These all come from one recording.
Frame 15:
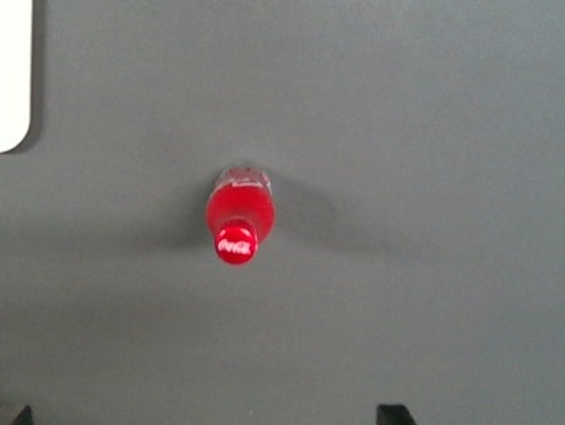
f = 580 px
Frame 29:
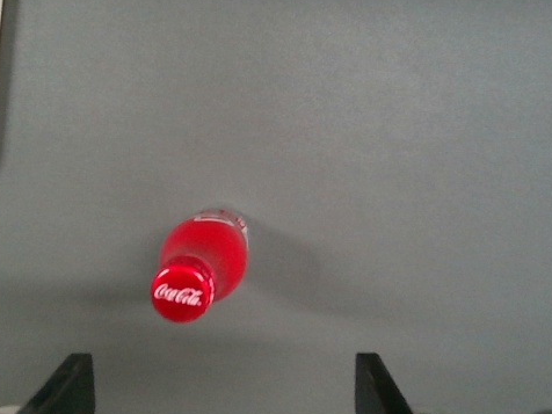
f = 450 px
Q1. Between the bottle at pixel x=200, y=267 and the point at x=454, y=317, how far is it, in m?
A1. 0.273

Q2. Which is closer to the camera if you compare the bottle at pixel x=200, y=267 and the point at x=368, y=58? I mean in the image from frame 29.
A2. bottle at pixel x=200, y=267

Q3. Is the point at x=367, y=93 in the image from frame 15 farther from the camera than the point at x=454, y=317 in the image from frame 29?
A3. Yes.

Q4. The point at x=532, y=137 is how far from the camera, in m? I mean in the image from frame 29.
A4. 0.380

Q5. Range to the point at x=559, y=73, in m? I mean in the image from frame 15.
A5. 0.534

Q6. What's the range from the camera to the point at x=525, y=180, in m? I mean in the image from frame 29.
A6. 0.381

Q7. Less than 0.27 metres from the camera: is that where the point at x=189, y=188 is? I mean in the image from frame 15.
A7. No.

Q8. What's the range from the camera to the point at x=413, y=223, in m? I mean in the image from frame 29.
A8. 0.379

